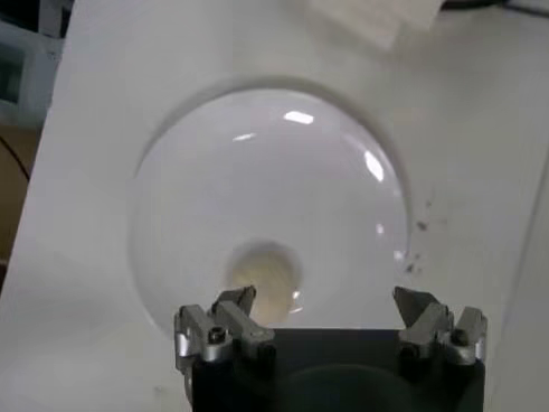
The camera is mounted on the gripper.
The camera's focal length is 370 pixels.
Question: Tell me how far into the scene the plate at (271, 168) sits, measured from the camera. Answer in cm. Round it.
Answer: roughly 43 cm

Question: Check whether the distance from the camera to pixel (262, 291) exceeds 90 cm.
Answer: nope

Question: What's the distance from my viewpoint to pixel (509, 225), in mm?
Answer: roughly 456 mm

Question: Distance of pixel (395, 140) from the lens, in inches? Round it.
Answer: roughly 17 in

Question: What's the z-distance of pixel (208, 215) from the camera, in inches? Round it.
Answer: roughly 17 in

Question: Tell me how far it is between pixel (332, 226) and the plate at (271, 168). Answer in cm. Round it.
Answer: roughly 10 cm

